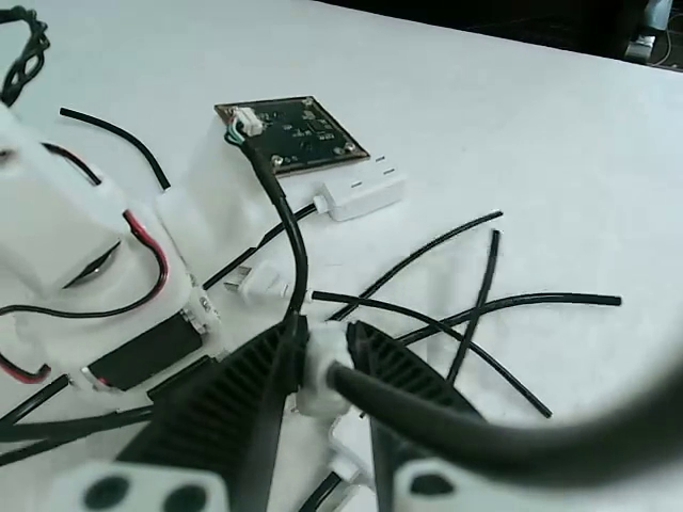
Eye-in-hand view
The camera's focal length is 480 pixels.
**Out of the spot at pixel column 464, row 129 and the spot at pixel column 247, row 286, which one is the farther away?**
The spot at pixel column 464, row 129

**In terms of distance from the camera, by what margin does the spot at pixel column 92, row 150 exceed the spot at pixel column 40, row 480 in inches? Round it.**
5 inches

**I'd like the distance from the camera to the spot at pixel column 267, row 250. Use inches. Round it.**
11 inches

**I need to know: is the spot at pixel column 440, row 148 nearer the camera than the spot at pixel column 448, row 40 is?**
Yes

